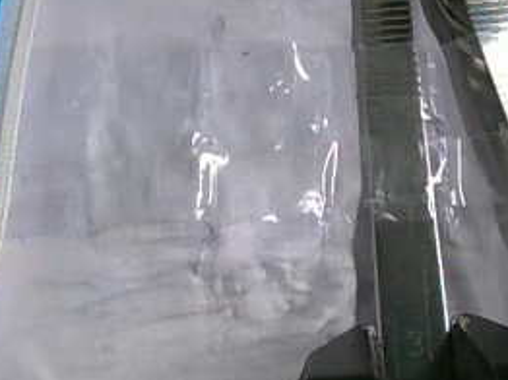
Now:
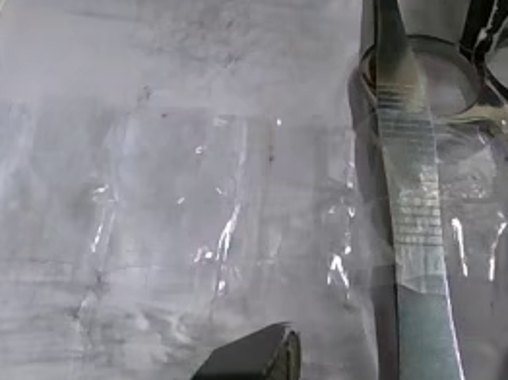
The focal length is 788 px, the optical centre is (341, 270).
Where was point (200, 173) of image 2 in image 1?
[290, 114]
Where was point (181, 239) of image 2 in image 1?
[285, 184]
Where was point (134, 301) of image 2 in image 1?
[249, 251]
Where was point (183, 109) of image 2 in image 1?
[262, 41]
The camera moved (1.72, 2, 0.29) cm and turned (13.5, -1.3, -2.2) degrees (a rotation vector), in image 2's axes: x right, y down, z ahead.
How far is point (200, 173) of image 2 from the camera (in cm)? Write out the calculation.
Same point in image 1: (290, 114)
Lens distortion: small
Corrected for the turn = (290, 114) rotated by (-13.5, 1.3, 2.2) degrees = (311, 300)
Disparity in y = 300 - 173 = 127 px
Pixels from centre = 300 - 270 = 30 px
Depth = (focal length * move down - pixels from centre * move ahead) / disparity = (788 * 2 - 30 * 0.29) / 127 = (1576 - 8.7) / 127 = 1567.3 / 127 = 12.3 cm
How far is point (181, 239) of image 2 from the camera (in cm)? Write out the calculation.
Same point in image 1: (285, 184)
Lens distortion: small
Corrected for the turn = (285, 184) rotated by (-13.5, 1.3, 2.2) degrees = (303, 369)
Disparity in y = 369 - 239 = 130 px
Pixels from centre = 369 - 270 = 99 px
Depth = (focal length * move down - pixels from centre * move ahead) / disparity = (788 * 2 - 99 * 0.29) / 130 = (1576 - 28.71) / 130 = 1547.29 / 130 = 11.9 cm
